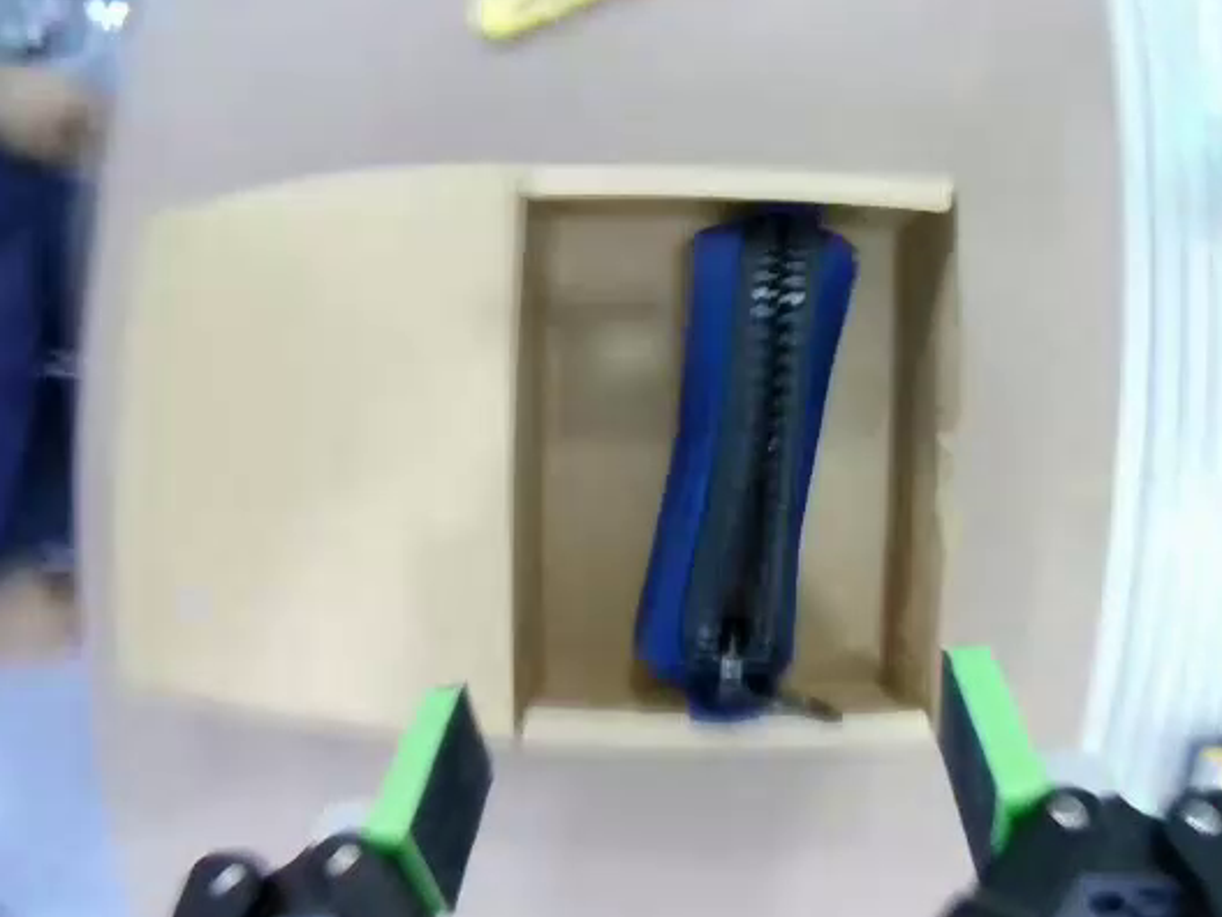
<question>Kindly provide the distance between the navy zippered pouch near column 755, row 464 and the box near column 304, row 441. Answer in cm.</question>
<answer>18.9 cm</answer>
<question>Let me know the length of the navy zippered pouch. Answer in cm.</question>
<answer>Roughly 21.2 cm at its longest.</answer>
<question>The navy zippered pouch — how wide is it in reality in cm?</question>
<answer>Maybe 5.6 cm.</answer>
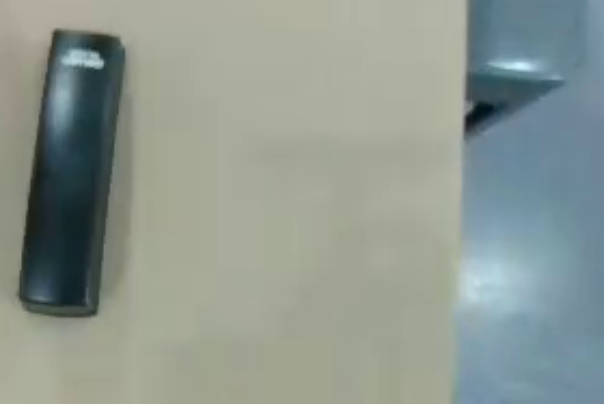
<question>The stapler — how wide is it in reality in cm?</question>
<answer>Maybe 3.0 cm.</answer>
